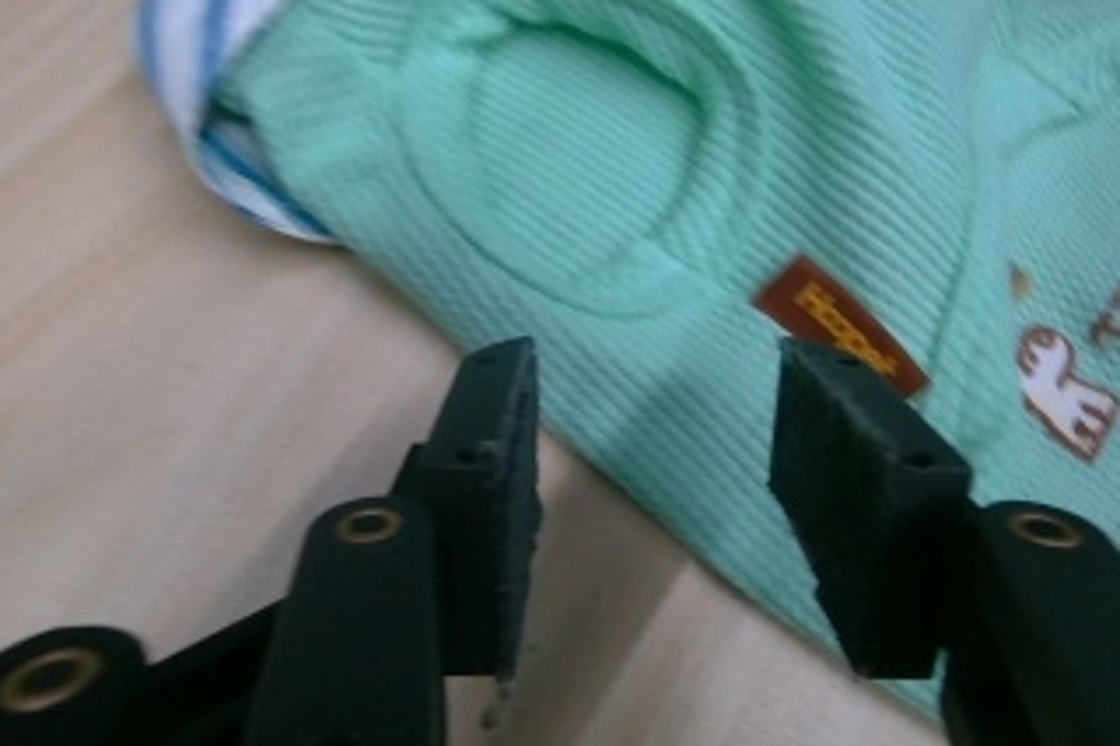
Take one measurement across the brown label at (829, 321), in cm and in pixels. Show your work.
Real size ≈ 2.9 cm
Opposite edges: (777, 277), (914, 392)
Size in the image = √((914 - 777)² + (392 - 277)²) = 179 px
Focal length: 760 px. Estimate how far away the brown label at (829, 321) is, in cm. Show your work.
Depth = focal length × real size / size in the image = 760 × 2.9 / 179 = 12.3 cm
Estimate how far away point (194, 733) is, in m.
0.06
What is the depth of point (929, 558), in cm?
7.1
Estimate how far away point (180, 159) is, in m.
0.14
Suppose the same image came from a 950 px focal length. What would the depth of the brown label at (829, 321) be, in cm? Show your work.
Depth = focal length × real size / size in the image = 950 × 2.9 / 179 = 15.4 cm
